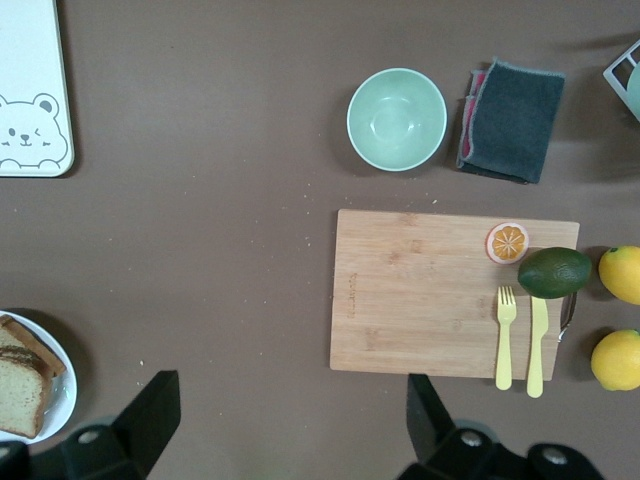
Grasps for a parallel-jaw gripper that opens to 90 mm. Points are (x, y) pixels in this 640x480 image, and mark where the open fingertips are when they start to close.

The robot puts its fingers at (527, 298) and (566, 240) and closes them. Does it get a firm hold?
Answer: Yes

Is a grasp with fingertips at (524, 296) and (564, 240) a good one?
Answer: Yes

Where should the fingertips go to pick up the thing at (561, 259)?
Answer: [[530, 300], [569, 241]]

